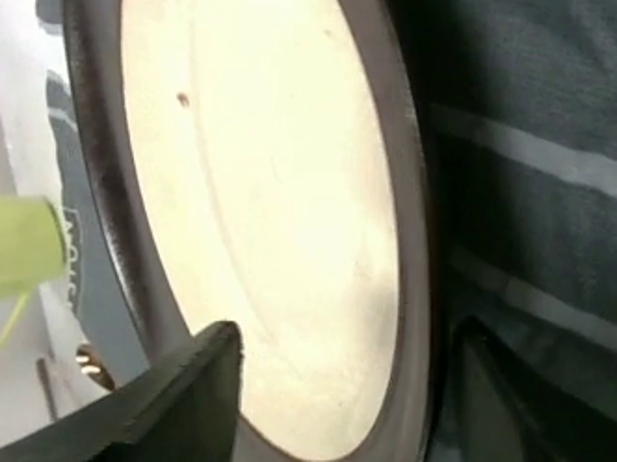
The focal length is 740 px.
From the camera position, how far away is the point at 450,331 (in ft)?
0.52

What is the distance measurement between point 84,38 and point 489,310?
0.650 feet

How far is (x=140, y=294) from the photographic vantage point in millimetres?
302

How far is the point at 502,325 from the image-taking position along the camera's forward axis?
0.14 metres

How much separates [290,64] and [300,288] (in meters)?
0.06

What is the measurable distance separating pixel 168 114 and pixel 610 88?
19.0 cm

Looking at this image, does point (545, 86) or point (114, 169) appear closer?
point (545, 86)

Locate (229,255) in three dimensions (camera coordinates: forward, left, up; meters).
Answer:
(0.253, 0.026, -0.008)

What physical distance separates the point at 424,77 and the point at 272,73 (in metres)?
0.06

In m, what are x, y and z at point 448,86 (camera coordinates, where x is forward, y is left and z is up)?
(0.140, -0.027, 0.028)

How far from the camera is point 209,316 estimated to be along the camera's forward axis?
0.909 ft

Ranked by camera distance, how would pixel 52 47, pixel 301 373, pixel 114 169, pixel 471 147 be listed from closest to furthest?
pixel 471 147
pixel 301 373
pixel 114 169
pixel 52 47

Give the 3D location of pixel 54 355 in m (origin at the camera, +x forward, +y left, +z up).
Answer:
(0.795, 0.266, -0.131)

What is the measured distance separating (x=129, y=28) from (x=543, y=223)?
0.19m

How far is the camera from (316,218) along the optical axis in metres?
0.19

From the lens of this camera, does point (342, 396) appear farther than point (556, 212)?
Yes

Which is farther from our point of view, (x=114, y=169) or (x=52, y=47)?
(x=52, y=47)

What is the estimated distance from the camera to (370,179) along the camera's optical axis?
16.1cm

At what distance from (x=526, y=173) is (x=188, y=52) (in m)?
0.14

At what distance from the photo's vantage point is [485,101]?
132 millimetres

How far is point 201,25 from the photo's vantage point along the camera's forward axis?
0.22 meters

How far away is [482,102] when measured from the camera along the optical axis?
13.3 centimetres

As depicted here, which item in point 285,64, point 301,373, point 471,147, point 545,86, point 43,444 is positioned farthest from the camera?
point 301,373
